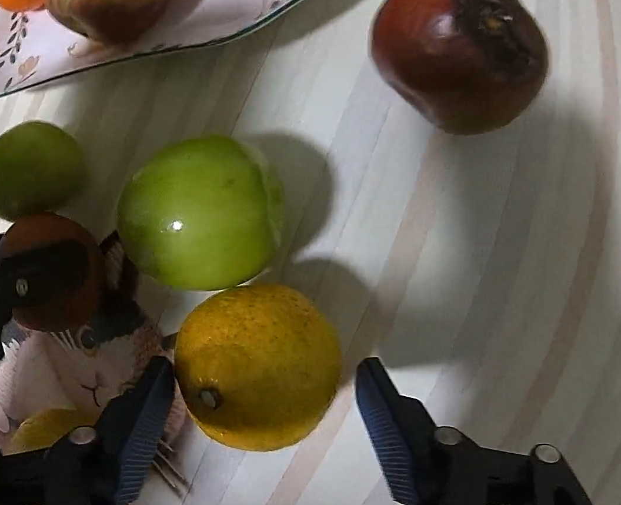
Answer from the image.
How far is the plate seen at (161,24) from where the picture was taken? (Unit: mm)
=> Roughly 152mm.
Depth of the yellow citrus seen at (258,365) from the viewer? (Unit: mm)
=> Roughly 94mm.
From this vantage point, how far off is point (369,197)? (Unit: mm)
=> Roughly 147mm.
